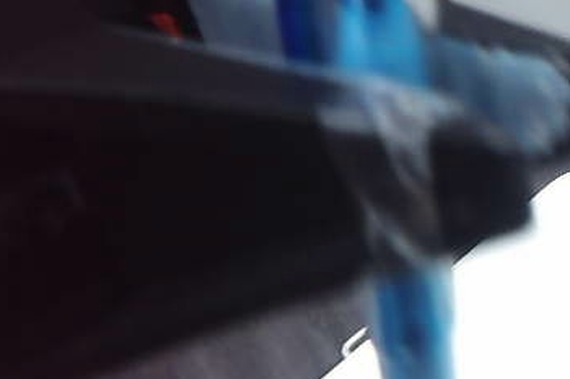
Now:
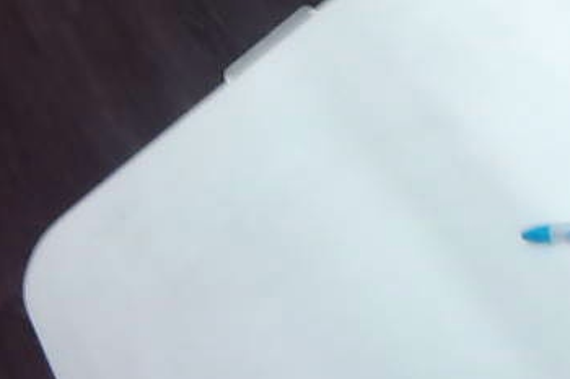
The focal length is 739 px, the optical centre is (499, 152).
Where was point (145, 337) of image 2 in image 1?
out of view
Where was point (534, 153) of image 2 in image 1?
out of view
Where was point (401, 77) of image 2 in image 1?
[502, 350]
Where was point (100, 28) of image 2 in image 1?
hidden
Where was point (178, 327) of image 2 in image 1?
out of view
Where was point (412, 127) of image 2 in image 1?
out of view
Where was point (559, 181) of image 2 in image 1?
out of view
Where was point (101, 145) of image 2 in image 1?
out of view
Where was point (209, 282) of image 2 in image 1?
out of view
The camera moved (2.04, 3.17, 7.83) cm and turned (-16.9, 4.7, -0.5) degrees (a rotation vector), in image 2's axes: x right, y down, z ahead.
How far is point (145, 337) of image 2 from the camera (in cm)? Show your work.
Match in image 1: out of view, so can't triangulate
Estimated depth ≈ 46.4 cm
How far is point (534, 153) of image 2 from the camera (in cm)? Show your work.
Match in image 1: out of view, so can't triangulate
Estimated depth ≈ 45.4 cm
